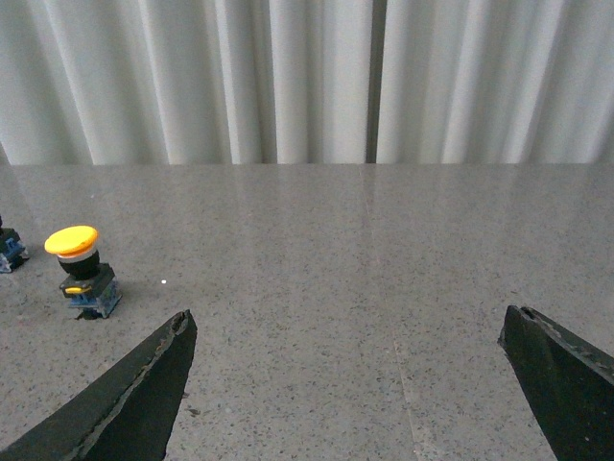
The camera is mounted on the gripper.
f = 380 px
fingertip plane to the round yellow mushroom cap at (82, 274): 7.3 inches.
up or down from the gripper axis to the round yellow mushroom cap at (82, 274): Down.
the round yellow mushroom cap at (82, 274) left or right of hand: Left.
